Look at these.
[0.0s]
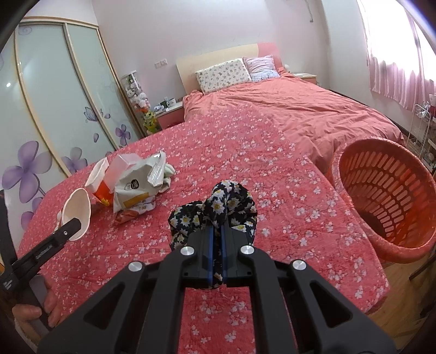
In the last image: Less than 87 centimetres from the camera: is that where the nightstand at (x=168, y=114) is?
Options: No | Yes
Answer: No
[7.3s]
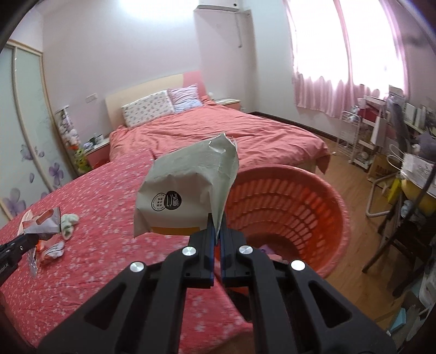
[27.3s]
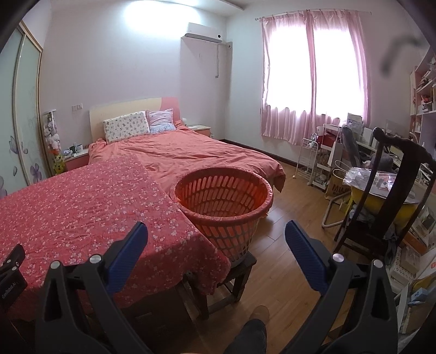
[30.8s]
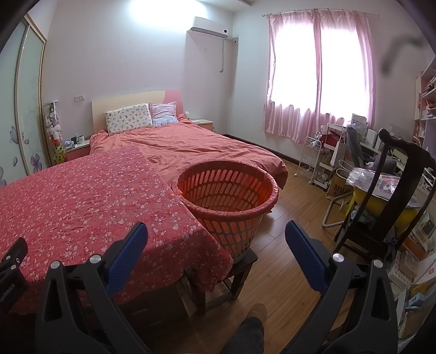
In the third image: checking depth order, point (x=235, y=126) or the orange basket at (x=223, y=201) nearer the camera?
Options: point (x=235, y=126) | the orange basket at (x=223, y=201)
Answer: the orange basket at (x=223, y=201)
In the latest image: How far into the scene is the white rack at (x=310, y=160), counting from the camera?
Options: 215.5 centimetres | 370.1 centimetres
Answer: 215.5 centimetres
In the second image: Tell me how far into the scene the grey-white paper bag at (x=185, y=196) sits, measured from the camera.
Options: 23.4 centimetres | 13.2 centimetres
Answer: 13.2 centimetres
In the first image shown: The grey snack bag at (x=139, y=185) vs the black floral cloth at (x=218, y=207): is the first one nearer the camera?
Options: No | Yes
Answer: No
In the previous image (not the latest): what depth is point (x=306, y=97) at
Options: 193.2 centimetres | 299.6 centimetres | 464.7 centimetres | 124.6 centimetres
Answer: 193.2 centimetres
